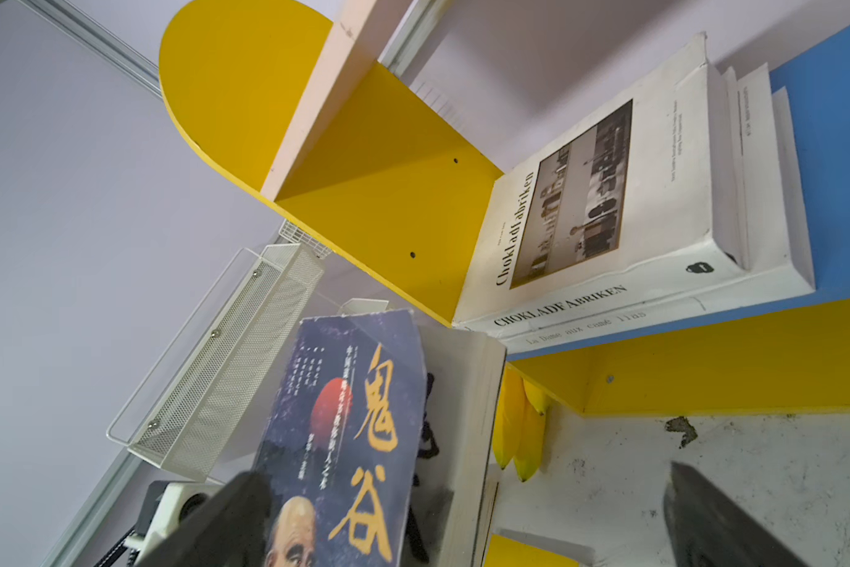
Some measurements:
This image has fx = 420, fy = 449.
Looking at the gripper, is the dark old-man portrait book seen at <342, 456> off to its left or its right?
Options: right | left
left
What's the approach-axis offset to the dark old-man portrait book seen at <342, 456> from the fingertips?
Options: 46 mm | 14 mm | 25 mm | 83 mm
83 mm
How far must you still advance to be level with the white photo-cover book seen at <612, 199>?
Options: 408 mm | 1366 mm | 747 mm | 223 mm
223 mm
